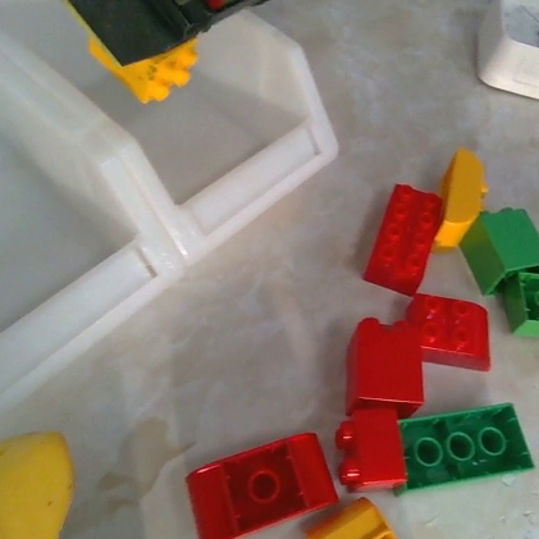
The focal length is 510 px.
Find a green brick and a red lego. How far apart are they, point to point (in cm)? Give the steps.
Green brick: pixel (478, 443), depth ≈ 23.4 cm
Red lego: pixel (245, 492), depth ≈ 21.3 cm
Gap across the image ≈ 10.6 cm
Depth gap = 23.4 - 21.3 = 2.1 cm
Straight-line distance = √(gap across the image² + depth gap²) = √(10.6² + 2.1²) = 10.8 cm
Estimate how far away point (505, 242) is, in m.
0.284
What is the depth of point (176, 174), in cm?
31.6
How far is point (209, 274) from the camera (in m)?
0.286
